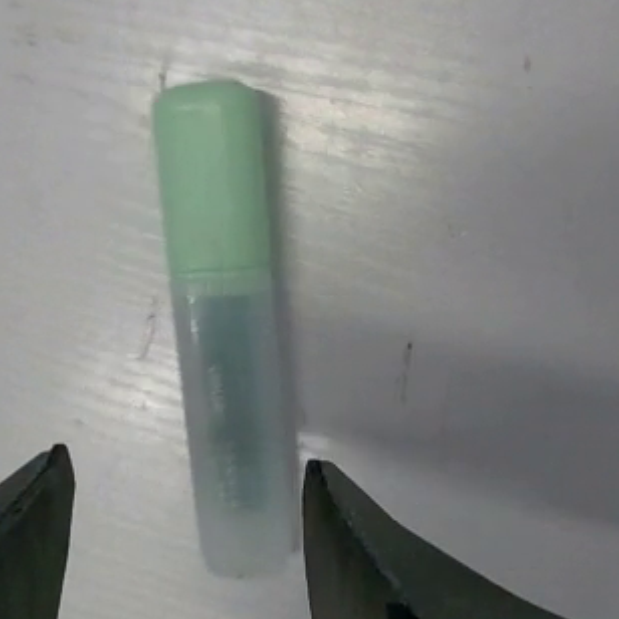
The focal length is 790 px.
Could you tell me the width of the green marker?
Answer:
To grasp the green marker, the gripper must open about 2.4 cm.
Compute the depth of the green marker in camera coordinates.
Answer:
The camera's distance to the green marker comes out to 17.2 cm.
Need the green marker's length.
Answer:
End to end, the green marker spans about 12.1 cm.
